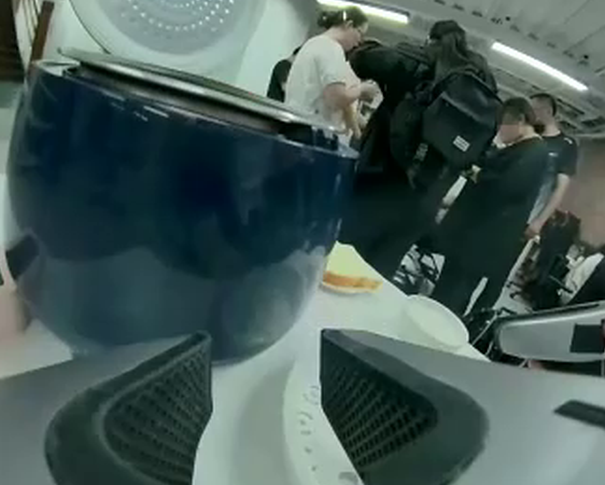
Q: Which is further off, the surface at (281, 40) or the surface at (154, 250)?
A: the surface at (281, 40)
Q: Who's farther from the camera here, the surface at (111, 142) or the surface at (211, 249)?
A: the surface at (211, 249)
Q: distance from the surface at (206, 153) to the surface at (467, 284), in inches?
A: 70.7 inches
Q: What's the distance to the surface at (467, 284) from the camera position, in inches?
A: 61.8 inches
